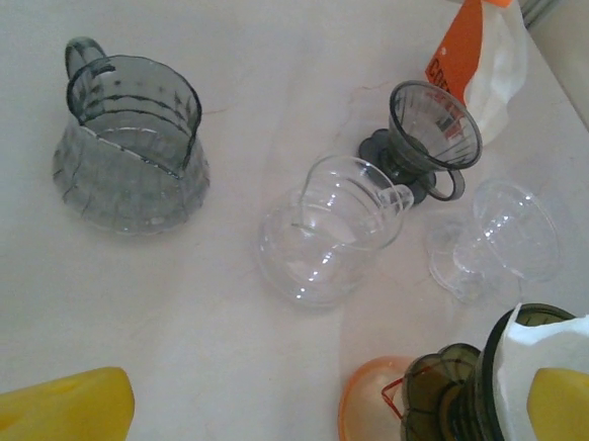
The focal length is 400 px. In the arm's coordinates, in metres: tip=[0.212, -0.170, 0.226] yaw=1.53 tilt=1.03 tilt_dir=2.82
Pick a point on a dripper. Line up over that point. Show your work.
Dripper: pixel (450, 413)
Spot straight below the gripper: (198, 438)
Gap right in the image ≈ 0.135 m
Gap up in the image ≈ 0.012 m
Image right, in the arm's axes = (cos(yaw), sin(yaw)) = (cos(1.53), sin(1.53)) = (0.041, 0.999)
Image up, in the arm's axes = (-sin(yaw), cos(yaw)) = (-0.999, 0.041)
Move = gap right × image right + gap up × image up = 0.135 × (0.041, 0.999) + 0.012 × (-0.999, 0.041) = (-0.006, 0.135) m
Target = tip + move = (0.212, -0.170) + (-0.006, 0.135) = (0.206, -0.035) m
Distance to move = √((-0.006)² + 0.135²) = 0.135 m
Lined up to begin with (within 0.02 m)? 0.135 ≥ 0.02, so no
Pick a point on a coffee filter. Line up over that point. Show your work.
Coffee filter: pixel (557, 347)
Spot straight below the gripper: (198, 438)
Gap right in the image ≈ 0.124 m
Gap up in the image ≈ 0.029 m
Image right, in the arm's axes = (cos(yaw), sin(yaw)) = (cos(1.53), sin(1.53)) = (0.041, 0.999)
Image up, in the arm's axes = (-sin(yaw), cos(yaw)) = (-0.999, 0.041)
Move = gap right × image right + gap up × image up = 0.124 × (0.041, 0.999) + 0.029 × (-0.999, 0.041) = (-0.024, 0.125) m
Target = tip + move = (0.212, -0.170) + (-0.024, 0.125) = (0.188, -0.045) m
Distance to move = √((-0.024)² + 0.125²) = 0.127 m
Lined up to begin with (within 0.02 m)? 0.127 ≥ 0.02, so no
